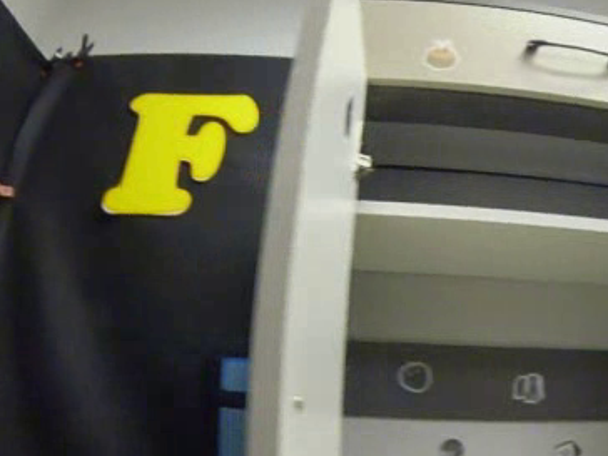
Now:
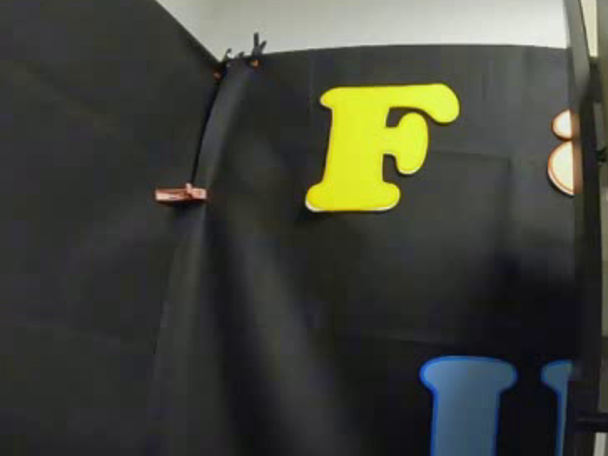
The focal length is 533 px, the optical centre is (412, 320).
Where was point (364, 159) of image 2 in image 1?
[162, 165]
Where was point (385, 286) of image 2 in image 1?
[162, 288]
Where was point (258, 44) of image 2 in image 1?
[85, 45]
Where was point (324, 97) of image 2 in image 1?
[135, 102]
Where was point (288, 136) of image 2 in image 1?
[95, 138]
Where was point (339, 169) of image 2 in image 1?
[137, 173]
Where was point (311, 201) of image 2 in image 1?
[107, 203]
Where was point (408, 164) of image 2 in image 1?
[202, 171]
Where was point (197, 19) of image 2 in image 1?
[36, 18]
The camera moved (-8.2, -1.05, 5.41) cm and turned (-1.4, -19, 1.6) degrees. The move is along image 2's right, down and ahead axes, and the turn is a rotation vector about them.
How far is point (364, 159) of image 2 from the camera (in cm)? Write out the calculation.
Same point in image 1: (162, 165)
Lens distortion: too large to triangulate
Depth by eye ≈ 86.6 cm
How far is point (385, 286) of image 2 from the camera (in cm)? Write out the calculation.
Same point in image 1: (162, 288)
Lens distortion: too large to triangulate
Depth by eye ≈ 83.2 cm
